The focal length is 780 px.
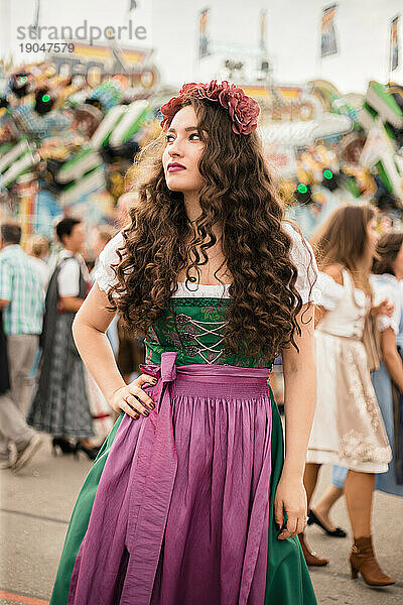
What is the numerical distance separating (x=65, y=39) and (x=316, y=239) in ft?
8.24

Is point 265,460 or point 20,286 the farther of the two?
point 20,286

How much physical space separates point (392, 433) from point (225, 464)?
94.4 inches

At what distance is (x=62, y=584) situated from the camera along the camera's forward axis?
7.38ft

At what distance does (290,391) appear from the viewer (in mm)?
2256

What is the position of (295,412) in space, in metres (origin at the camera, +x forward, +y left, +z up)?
(2.23, -0.27, -0.31)

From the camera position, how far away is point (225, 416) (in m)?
2.22

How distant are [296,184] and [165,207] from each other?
25.1ft

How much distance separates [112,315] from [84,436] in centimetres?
410

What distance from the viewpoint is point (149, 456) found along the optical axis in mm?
2193

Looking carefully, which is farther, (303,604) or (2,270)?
(2,270)

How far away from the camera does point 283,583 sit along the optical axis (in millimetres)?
2172

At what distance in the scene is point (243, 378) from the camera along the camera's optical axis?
225 cm

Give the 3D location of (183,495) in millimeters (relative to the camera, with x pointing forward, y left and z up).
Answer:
(2176, 49, -537)

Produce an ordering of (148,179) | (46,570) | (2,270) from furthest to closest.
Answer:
(2,270)
(46,570)
(148,179)

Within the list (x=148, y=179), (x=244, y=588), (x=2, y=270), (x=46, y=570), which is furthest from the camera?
(x=2, y=270)

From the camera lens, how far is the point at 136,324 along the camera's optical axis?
2.27 meters

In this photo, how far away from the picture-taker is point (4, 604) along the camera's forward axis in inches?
137

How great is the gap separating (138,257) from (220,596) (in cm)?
99

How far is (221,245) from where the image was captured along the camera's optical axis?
229cm

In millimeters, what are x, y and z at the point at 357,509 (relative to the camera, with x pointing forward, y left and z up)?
(3938, -783, -1042)

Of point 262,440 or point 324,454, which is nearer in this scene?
point 262,440

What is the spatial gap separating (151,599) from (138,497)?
0.28 meters
